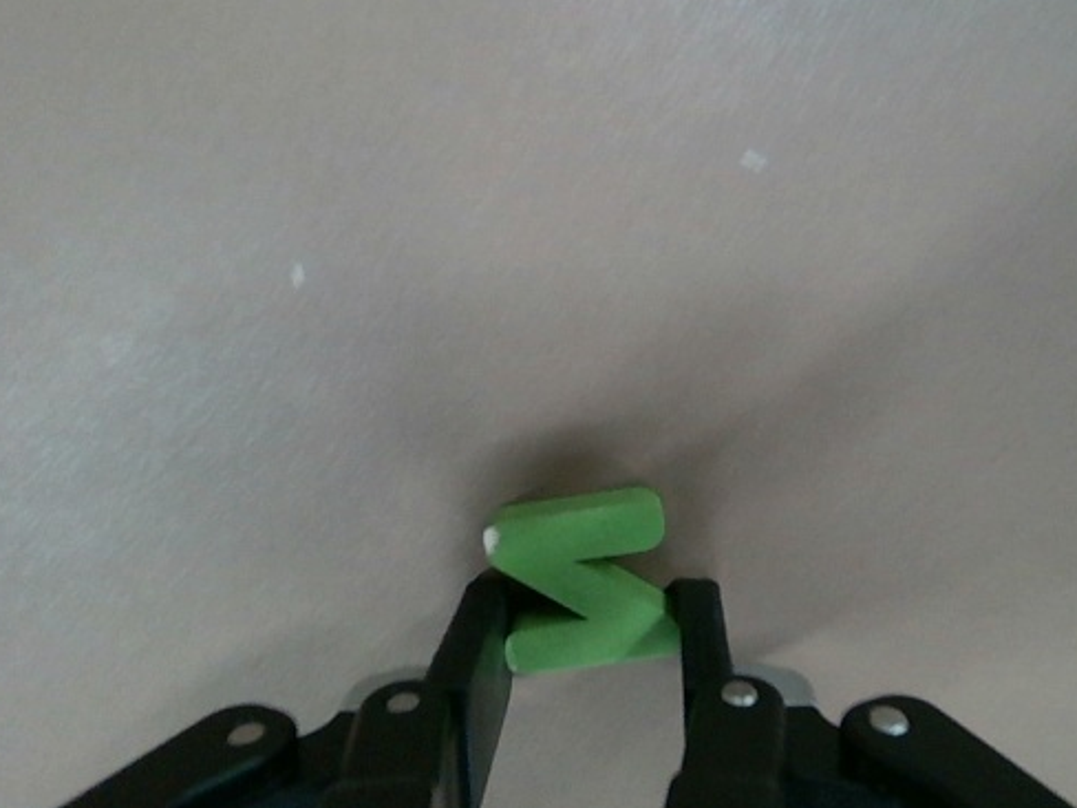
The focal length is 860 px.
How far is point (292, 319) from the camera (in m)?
0.148
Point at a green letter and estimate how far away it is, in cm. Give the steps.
Location: (581, 583)
Opposite edges: (569, 497), (592, 666)
Apparent size = sqrt((592 - 569)^2 + (666 - 497)^2) = 171 px
True size: about 3.1 cm
Depth = focal length * true size / apparent size = 860 * 3.1 / 171 = 15.6 cm
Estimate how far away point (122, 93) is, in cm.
14.2
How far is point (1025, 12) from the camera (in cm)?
13.9
